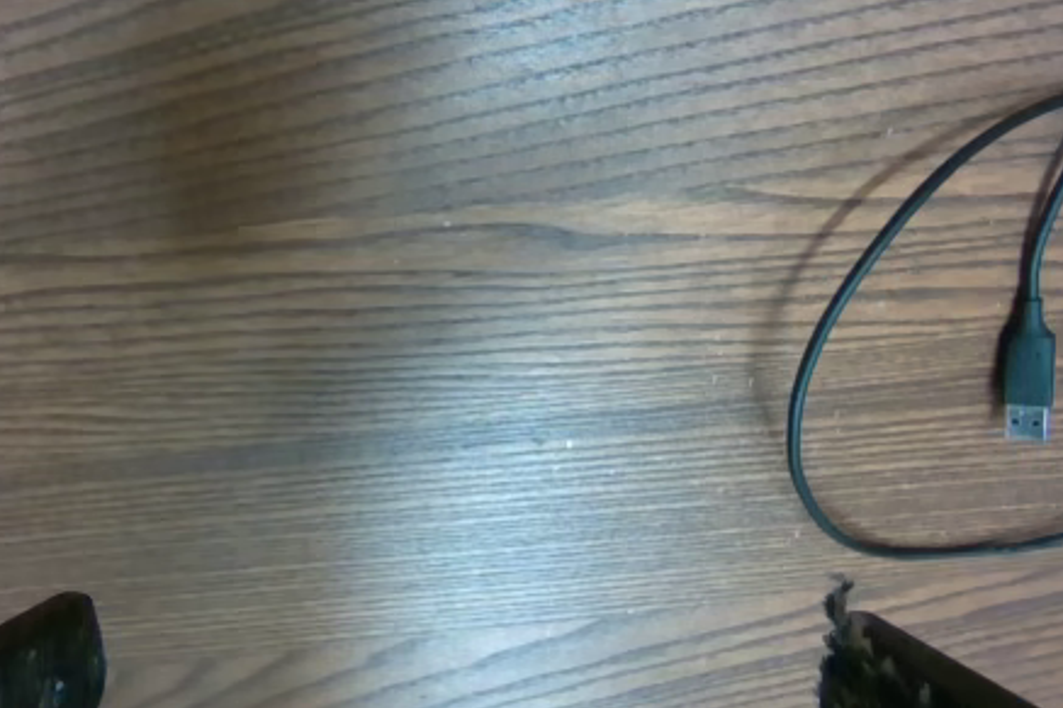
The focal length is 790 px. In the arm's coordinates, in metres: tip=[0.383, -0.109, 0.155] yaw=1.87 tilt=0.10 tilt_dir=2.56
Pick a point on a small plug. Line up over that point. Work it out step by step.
Small plug: at (1032, 339)
Where the gripper would land: (432, 271)
Gap right in the picture: about 0.198 m
Gap up in the picture: about -0.022 m
Picture right, in the arm's axes = (cos(yaw), sin(yaw)) = (cos(1.87), sin(1.87)) = (-0.295, 0.956)
Picture up, in the arm's axes = (-sin(yaw), cos(yaw)) = (-0.956, -0.295)
Move = gap right * picture right + gap up * picture up = 0.198 * (-0.295, 0.956) + (-0.022) * (-0.956, -0.295) = (-0.037, 0.196) m
Target = tip + move = (0.383, -0.109) + (-0.037, 0.196) = (0.346, 0.087) m
Length of the move = sqrt((-0.037)^2 + 0.196^2) = 0.199 m
Lined up before moving (within 0.02 m)? 0.199 >= 0.02, so no
